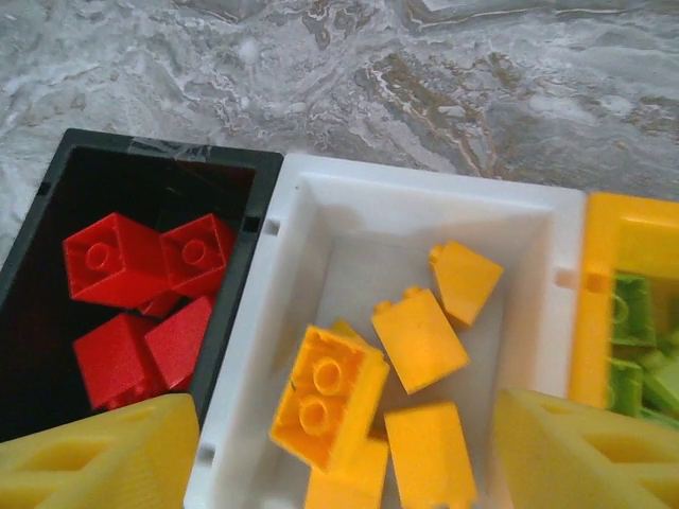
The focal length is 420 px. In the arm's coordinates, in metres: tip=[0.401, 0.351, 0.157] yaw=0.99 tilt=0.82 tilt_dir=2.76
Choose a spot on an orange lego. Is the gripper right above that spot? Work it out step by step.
Orange lego: at (337, 376)
Where the gripper would land: (390, 409)
Error right in the image ~ -0.017 m
Error up in the image ~ 0.013 m
Image right, in the arm's axes = (cos(yaw), sin(yaw)) = (cos(0.99), sin(0.99)) = (0.549, 0.836)
Image up, in the arm's axes = (-sin(yaw), cos(yaw)) = (-0.836, 0.549)
Move = error right * image right + error up * image up = -0.017 * (0.549, 0.836) + 0.013 * (-0.836, 0.549) = (-0.020, -0.007) m
Target = tip + move = (0.401, 0.351) + (-0.020, -0.007) = (0.381, 0.344) m
Length of the move = sqrt((-0.020)**2 + (-0.007)**2) = 0.021 m
Lined up (within 0.02 m)? 0.021 >= 0.02, so no
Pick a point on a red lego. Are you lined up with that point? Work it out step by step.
Red lego: at (114, 257)
Where the gripper would land: (390, 409)
Error right in the image ~ -0.122 m
Error up in the image ~ 0.069 m
Image right, in the arm's axes = (cos(yaw), sin(yaw)) = (cos(0.99), sin(0.99)) = (0.549, 0.836)
Image up, in the arm's axes = (-sin(yaw), cos(yaw)) = (-0.836, 0.549)
Move = error right * image right + error up * image up = -0.122 * (0.549, 0.836) + 0.069 * (-0.836, 0.549) = (-0.125, -0.064) m
Target = tip + move = (0.401, 0.351) + (-0.125, -0.064) = (0.276, 0.287) m
Length of the move = sqrt((-0.125)**2 + (-0.064)**2) = 0.140 m
Lined up (within 0.02 m)? 0.140 >= 0.02, so no
